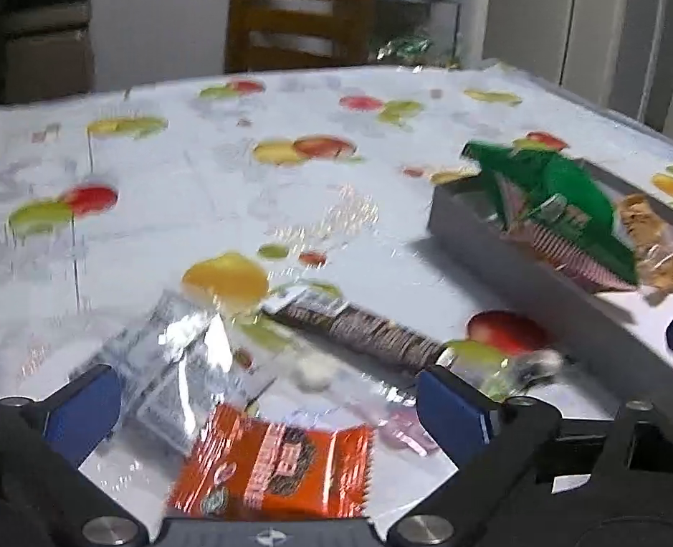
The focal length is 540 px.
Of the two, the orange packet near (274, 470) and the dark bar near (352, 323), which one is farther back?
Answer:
The dark bar.
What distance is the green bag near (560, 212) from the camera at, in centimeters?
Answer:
About 28.4 cm.
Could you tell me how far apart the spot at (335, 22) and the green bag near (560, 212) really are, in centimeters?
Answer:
About 126.1 cm.
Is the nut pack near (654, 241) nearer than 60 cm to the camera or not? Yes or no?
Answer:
Yes.
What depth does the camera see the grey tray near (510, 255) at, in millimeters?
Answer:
About 312 mm.
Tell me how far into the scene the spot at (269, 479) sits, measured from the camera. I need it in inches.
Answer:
About 7.5 in.
